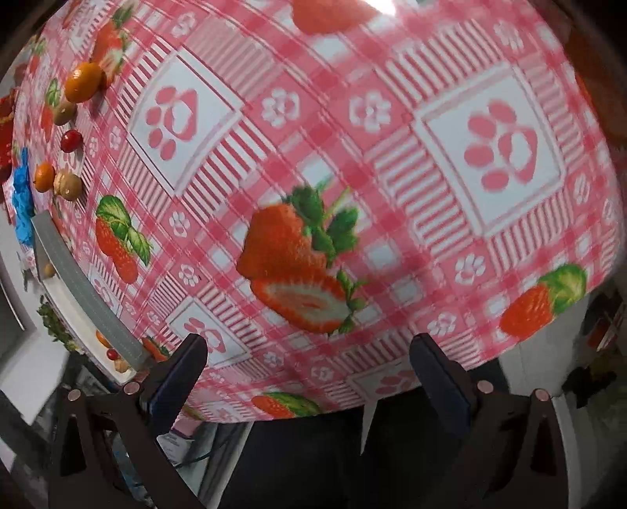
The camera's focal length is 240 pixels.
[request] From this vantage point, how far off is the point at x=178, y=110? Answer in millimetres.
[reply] Around 101 millimetres
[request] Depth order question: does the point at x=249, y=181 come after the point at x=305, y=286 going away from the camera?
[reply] No
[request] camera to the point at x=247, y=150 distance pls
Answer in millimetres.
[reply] Around 108 millimetres
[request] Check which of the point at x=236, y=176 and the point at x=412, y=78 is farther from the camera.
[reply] The point at x=236, y=176
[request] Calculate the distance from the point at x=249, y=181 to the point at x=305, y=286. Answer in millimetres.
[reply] Around 66 millimetres
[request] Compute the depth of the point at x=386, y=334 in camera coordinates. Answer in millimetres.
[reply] Around 145 millimetres
